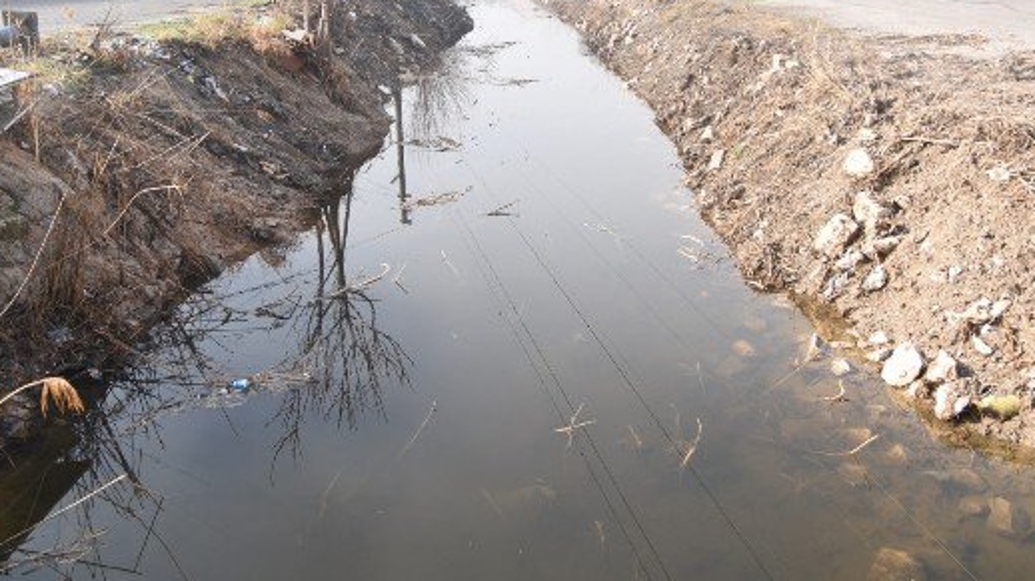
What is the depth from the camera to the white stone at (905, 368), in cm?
522.3
